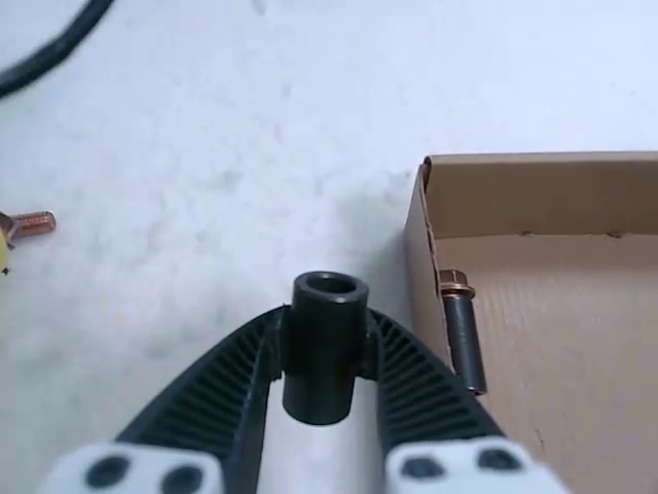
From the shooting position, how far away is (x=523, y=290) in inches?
7.84

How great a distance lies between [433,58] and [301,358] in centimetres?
20.7

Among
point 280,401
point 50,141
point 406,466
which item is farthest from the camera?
point 50,141

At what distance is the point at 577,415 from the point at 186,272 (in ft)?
0.549

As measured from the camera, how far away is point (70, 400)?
17.8cm

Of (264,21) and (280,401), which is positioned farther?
(264,21)

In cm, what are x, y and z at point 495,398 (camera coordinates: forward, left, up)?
(17.8, -6.0, -5.8)

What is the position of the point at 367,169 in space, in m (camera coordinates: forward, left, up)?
(0.228, -0.014, 0.038)

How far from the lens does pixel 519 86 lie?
0.839 feet

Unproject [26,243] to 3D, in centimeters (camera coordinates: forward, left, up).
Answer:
(20.6, 13.8, 0.2)

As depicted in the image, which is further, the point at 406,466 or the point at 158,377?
the point at 158,377

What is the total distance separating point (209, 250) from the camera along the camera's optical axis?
207 mm

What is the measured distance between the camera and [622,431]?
0.174 m

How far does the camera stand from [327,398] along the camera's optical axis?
0.406ft

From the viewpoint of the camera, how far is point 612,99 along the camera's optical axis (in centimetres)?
25.4

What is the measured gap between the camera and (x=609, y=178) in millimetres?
177

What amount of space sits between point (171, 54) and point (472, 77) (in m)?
0.169

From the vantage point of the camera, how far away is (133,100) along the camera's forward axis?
0.245 m

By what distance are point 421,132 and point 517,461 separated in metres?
0.189

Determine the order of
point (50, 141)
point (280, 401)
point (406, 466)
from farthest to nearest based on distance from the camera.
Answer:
point (50, 141) > point (280, 401) > point (406, 466)

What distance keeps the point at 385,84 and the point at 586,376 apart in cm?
17.2

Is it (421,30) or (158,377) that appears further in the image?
(421,30)
